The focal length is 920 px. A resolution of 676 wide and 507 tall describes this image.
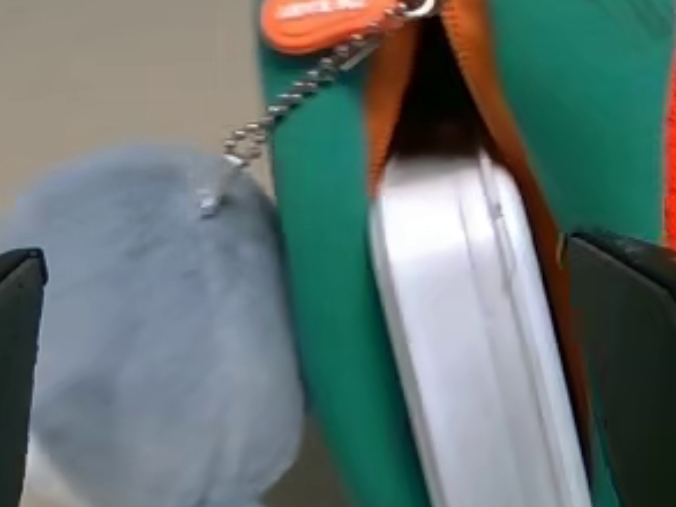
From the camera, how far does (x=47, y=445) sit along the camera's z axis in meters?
0.18

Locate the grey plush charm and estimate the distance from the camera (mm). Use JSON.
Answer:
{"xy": [158, 351], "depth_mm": 184}

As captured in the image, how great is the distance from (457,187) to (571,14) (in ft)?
0.12

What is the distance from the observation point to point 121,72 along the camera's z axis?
57.1cm

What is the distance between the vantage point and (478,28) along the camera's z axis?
6.69 inches

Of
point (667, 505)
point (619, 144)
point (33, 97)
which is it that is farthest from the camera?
point (33, 97)

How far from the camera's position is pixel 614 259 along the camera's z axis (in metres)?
0.12

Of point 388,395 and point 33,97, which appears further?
point 33,97

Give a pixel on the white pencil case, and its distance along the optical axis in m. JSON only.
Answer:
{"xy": [478, 369], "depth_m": 0.176}

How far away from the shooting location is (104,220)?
0.19m

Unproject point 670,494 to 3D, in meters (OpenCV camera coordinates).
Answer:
(0.034, 0.025, 0.099)

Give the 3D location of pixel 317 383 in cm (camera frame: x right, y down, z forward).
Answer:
(-0.5, 2.8, 19.6)

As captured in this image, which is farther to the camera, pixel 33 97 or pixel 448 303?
pixel 33 97

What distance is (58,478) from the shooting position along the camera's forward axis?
18.2 centimetres

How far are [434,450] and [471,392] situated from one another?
1.4 centimetres

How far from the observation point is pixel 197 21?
2.003ft

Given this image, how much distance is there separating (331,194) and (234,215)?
26mm

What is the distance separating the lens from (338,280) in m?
0.18
